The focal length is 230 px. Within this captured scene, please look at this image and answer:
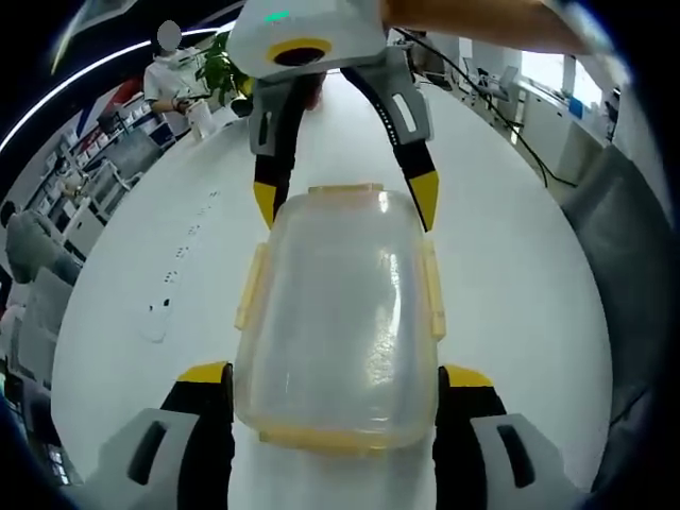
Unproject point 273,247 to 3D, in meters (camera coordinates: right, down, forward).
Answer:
(-0.042, -0.011, 0.146)

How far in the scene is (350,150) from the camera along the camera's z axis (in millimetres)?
363

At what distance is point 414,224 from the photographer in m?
0.15

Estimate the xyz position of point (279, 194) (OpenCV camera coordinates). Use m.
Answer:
(-0.044, -0.053, 0.167)

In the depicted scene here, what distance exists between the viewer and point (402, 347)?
9.8 centimetres

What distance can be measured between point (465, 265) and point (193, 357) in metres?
0.31

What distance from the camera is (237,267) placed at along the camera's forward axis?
25.0cm

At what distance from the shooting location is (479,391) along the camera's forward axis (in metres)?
0.07

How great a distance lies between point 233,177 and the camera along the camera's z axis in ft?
1.24

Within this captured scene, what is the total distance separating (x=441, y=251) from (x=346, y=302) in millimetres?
154

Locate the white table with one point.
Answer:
(531,287)

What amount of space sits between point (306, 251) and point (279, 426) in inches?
3.97

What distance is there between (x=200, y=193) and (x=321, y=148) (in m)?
0.26

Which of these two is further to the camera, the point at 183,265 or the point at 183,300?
the point at 183,265

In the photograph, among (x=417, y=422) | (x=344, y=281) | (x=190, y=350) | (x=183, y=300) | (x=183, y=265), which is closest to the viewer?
(x=417, y=422)

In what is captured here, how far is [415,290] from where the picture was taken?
11.6 cm

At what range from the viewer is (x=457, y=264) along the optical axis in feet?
0.69

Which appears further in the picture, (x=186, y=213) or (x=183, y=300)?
(x=186, y=213)
